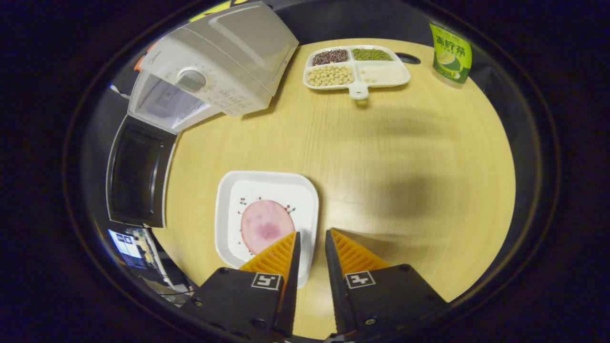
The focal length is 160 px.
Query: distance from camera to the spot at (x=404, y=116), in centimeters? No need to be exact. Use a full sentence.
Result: The range from the camera to the spot at (x=404, y=116) is 14 centimeters.
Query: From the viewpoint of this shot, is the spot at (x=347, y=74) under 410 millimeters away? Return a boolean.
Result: true
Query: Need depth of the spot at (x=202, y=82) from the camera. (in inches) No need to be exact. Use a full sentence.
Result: The z-distance from the camera to the spot at (x=202, y=82) is 5 inches.
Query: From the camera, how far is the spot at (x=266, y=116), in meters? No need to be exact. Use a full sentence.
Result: The z-distance from the camera to the spot at (x=266, y=116) is 0.22 meters.
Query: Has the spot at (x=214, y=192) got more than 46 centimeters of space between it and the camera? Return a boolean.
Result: false
